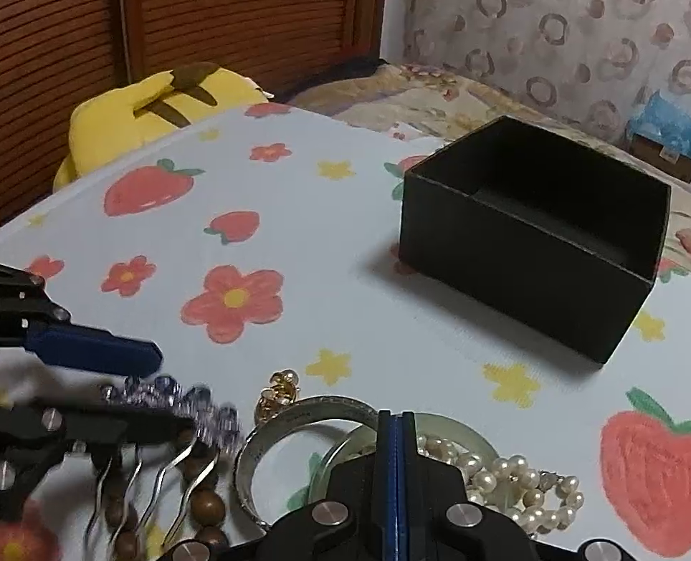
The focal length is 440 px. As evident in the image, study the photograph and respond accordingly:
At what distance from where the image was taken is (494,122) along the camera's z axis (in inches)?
10.79

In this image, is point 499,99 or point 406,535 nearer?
point 406,535

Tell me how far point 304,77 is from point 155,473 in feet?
4.001

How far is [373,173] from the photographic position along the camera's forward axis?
12.92 inches

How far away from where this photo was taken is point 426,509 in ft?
0.260

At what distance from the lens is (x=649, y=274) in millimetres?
166

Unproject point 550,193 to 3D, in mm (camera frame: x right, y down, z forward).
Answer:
(141, -63, 282)

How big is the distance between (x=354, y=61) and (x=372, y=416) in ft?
4.318

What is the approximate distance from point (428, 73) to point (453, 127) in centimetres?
34.3

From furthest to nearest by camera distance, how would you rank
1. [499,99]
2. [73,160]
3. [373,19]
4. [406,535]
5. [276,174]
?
[373,19]
[499,99]
[73,160]
[276,174]
[406,535]

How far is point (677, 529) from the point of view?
12.3cm

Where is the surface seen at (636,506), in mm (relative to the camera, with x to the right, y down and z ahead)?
(118, 92, 135)

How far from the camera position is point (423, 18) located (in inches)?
77.68

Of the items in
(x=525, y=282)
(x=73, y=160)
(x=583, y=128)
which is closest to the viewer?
(x=525, y=282)

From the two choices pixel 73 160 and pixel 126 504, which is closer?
pixel 126 504

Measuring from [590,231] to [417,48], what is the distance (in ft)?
7.198

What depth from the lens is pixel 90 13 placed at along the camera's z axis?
65.1 centimetres

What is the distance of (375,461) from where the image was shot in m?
0.095

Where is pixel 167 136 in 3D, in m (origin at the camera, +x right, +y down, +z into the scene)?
(-0.178, -0.144, 0.397)

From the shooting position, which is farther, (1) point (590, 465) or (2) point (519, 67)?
(2) point (519, 67)

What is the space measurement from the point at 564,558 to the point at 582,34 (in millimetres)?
2102

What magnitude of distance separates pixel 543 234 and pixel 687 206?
109.8 cm

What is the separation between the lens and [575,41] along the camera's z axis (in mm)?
1564
